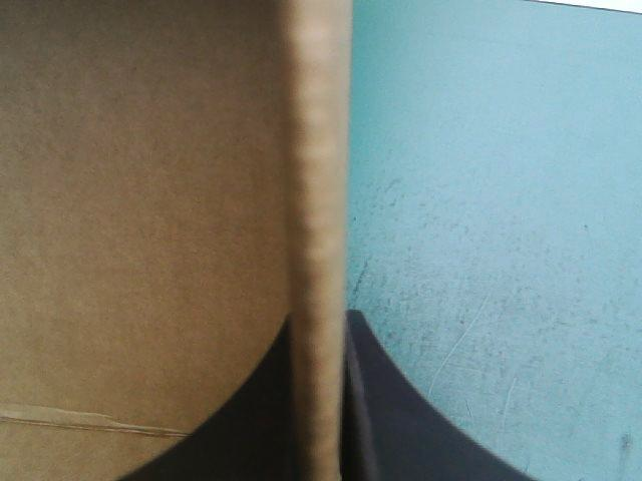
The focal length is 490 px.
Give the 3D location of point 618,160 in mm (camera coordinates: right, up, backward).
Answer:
(233, 44, -391)

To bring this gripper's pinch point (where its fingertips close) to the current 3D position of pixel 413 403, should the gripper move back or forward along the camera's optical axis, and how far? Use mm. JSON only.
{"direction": "back", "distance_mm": 41}

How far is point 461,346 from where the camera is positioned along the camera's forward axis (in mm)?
351

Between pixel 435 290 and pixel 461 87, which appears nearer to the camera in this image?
pixel 435 290

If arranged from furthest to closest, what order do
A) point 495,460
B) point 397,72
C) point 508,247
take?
point 397,72 → point 508,247 → point 495,460

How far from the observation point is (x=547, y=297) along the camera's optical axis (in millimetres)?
356

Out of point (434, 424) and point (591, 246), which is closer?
point (434, 424)

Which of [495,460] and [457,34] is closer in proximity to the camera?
[495,460]

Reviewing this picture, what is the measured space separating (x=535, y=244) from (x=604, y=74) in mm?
170

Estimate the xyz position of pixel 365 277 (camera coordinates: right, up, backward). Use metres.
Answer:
(0.035, -0.046, -0.381)

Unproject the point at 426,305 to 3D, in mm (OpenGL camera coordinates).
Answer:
(79, -65, -366)

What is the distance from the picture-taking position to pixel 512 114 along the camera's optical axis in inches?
16.57

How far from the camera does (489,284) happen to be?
366 millimetres

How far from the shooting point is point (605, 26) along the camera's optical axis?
0.44m

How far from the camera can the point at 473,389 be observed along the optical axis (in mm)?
339

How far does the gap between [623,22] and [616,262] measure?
22.9 cm

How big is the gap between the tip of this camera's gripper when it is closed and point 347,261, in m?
0.27

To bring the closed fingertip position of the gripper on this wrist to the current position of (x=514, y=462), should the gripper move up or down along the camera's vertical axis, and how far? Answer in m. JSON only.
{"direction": "down", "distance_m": 0.124}

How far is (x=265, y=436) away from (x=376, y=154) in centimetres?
36.8

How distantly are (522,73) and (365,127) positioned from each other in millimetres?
144

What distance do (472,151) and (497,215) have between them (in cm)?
6.0

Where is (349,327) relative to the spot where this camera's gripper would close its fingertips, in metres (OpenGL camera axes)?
(0.005, 0.007, 0.010)

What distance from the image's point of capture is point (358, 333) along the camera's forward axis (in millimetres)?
107

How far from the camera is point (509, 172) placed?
40.0 centimetres

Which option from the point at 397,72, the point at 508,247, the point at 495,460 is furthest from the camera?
the point at 397,72

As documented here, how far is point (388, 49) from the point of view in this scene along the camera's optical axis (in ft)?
1.54
